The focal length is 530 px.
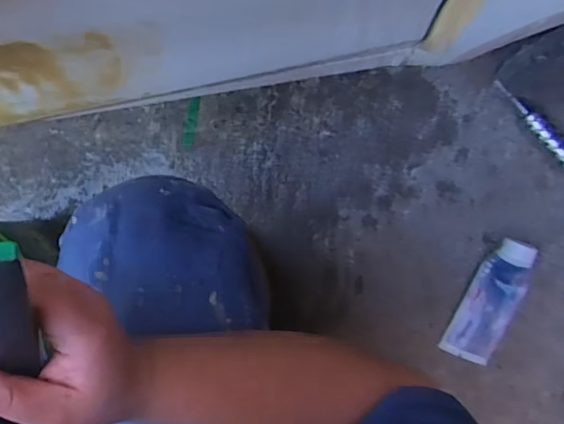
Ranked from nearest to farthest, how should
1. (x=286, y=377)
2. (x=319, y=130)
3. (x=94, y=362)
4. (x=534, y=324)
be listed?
(x=94, y=362) → (x=286, y=377) → (x=319, y=130) → (x=534, y=324)

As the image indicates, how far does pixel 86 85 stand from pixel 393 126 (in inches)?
19.46

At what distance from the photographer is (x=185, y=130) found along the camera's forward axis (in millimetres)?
852

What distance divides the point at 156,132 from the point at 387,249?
16.30 inches

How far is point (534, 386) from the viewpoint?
3.098ft

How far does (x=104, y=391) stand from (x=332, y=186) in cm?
59.2

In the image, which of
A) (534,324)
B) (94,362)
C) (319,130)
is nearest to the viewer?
(94,362)

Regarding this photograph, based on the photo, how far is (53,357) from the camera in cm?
27.4

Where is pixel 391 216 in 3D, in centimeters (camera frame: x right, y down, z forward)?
(16.7, 0.9, 86.2)

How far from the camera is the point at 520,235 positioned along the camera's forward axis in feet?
2.850

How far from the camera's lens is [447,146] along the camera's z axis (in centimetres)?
83.4

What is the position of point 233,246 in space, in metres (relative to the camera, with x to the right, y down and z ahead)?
(-0.043, 0.030, 0.463)

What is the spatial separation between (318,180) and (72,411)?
0.602m

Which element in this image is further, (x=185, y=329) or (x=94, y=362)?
(x=185, y=329)

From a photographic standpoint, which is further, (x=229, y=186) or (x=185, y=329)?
(x=229, y=186)

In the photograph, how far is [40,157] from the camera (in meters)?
0.875

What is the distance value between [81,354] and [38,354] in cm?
2.3

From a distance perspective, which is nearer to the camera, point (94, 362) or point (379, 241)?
point (94, 362)

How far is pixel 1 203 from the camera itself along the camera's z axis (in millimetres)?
892

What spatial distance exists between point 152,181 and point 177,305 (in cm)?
11.4

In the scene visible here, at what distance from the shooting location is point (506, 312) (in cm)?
88.3

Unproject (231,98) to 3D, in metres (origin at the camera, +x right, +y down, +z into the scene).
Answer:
(-0.081, -0.175, 0.840)

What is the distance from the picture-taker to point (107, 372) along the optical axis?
29.4cm
